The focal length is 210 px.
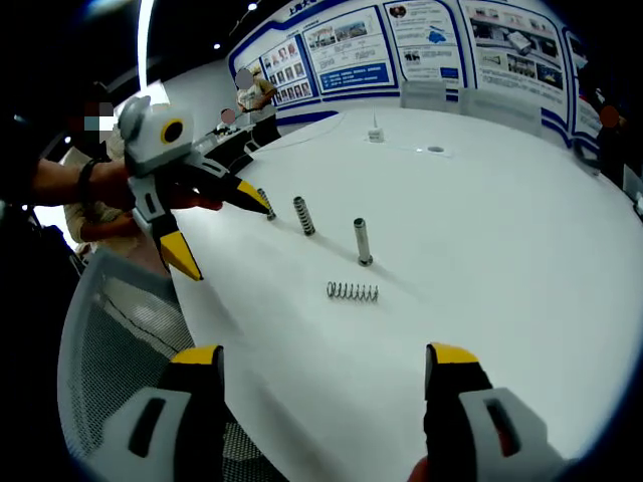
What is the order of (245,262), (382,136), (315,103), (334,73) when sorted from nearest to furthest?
(245,262) → (382,136) → (334,73) → (315,103)

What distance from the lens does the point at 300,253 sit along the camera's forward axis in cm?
27.7

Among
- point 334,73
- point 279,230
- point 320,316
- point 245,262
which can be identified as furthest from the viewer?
point 334,73

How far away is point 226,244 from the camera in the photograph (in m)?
0.339

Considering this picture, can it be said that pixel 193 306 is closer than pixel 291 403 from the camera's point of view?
No

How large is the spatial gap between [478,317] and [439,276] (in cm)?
6.3

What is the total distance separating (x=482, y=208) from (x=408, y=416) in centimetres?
29.1

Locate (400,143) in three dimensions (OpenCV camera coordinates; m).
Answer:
(0.199, -0.280, 0.488)

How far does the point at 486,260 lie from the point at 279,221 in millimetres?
309

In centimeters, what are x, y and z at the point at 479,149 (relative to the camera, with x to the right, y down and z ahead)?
(40.2, -25.9, 39.7)

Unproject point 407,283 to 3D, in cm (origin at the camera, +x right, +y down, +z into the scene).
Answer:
(8.5, 3.6, 20.6)

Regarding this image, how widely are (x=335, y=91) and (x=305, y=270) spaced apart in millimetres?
2867

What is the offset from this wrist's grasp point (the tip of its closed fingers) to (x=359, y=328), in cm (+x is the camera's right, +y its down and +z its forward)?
(2.7, 1.3, 6.0)

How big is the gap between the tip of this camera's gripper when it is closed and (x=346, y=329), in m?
0.065

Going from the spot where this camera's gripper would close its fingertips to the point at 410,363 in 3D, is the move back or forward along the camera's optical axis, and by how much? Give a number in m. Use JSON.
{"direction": "forward", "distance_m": 0.023}

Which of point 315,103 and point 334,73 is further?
point 315,103

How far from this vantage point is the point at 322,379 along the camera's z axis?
0.158 metres

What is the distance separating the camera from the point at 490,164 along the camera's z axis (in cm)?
33.6

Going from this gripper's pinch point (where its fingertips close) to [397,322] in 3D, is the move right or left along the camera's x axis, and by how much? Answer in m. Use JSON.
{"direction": "right", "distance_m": 0.062}

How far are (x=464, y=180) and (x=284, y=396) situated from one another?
0.418 meters

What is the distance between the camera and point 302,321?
20.4 cm

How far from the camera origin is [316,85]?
90.71 inches

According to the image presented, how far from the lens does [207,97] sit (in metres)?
3.099

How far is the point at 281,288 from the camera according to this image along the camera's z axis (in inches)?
9.53

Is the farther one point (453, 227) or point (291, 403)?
point (453, 227)

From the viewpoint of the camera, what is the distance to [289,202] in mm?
383

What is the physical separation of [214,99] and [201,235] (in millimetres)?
4717
